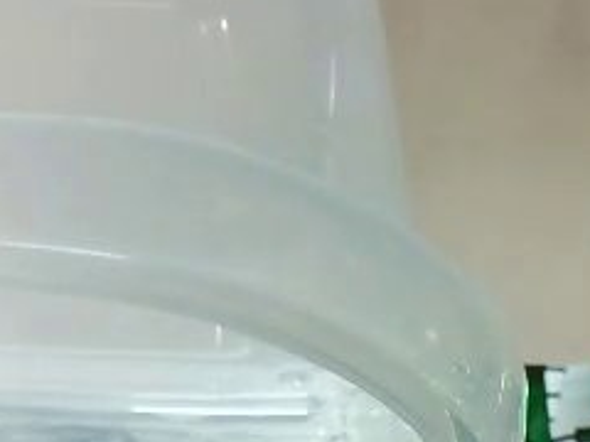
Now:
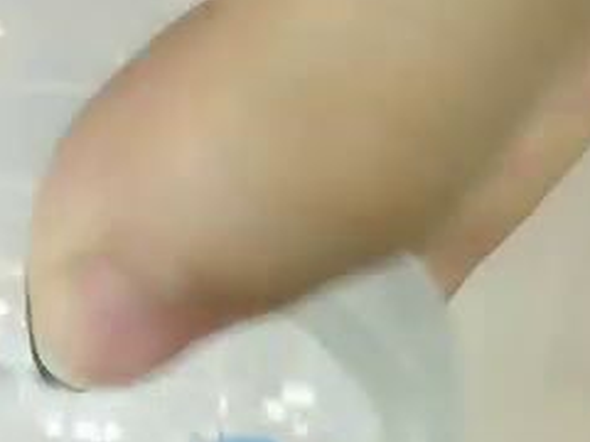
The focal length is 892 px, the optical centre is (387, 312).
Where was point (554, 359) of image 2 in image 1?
[565, 20]
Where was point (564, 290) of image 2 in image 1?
out of view
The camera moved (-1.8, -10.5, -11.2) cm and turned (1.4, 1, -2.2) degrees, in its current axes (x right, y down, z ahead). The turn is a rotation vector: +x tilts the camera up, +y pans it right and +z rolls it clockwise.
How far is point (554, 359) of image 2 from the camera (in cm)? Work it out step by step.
In image 1: (565, 20)
Lens distortion: too large to triangulate
Depth by eye ~ 38.6 cm
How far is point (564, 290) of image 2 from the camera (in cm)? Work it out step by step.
In image 1: out of view, so can't triangulate
Depth by eye ~ 35.6 cm
